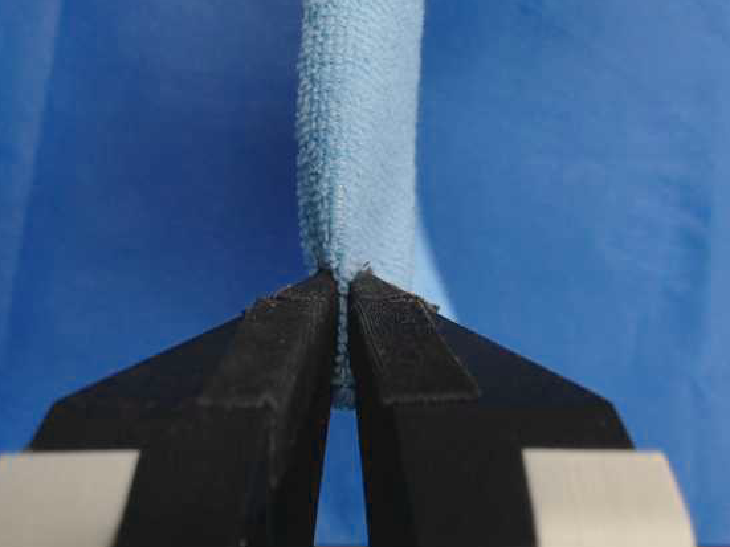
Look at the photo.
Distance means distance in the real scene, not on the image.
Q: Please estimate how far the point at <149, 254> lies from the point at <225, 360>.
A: 21.6 centimetres
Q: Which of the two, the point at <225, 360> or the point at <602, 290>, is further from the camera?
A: the point at <602, 290>
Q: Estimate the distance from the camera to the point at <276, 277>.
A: 30.9 centimetres
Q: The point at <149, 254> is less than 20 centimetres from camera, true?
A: nope
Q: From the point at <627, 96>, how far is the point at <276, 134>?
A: 12.8 centimetres
